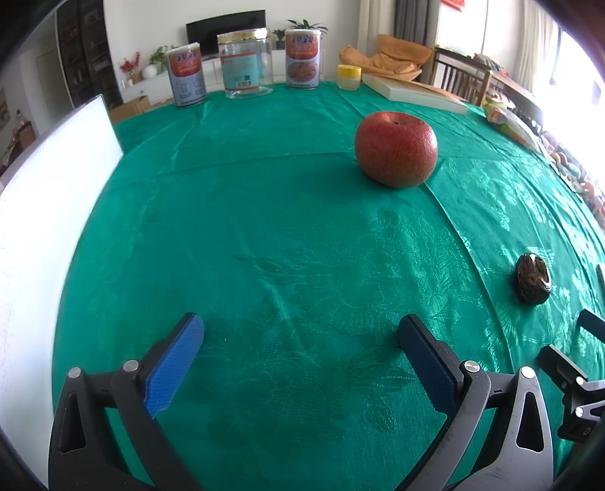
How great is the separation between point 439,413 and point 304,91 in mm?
445

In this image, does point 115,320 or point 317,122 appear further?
point 317,122

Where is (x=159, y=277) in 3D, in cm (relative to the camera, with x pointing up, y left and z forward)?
(-1.7, 8.7, 12.6)

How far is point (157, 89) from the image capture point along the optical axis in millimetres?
1765

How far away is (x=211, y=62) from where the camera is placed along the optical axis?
5.698ft

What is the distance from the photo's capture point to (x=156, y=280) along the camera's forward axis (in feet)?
0.41

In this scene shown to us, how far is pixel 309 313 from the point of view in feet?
0.38

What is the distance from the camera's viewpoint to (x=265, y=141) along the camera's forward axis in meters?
0.22

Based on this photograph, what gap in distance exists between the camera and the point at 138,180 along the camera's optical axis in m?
0.19

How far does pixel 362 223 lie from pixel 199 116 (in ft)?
0.96

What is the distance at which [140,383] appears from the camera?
55mm

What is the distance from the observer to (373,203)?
0.16 meters

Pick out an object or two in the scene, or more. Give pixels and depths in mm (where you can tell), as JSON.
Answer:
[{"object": "green tablecloth", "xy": [284, 227], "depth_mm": 150}, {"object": "red apple", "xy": [396, 149], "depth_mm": 136}, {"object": "book", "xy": [416, 93], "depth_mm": 322}, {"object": "white board", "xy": [42, 227]}, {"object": "clear jar", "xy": [246, 64]}, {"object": "yellow cup", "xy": [349, 76], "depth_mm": 337}]

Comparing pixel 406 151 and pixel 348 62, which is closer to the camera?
pixel 406 151

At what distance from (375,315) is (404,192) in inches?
4.36

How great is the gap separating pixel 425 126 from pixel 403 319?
0.443 ft

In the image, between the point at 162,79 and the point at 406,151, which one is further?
the point at 162,79

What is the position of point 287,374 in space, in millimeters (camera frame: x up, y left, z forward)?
(-58, 5, 97)
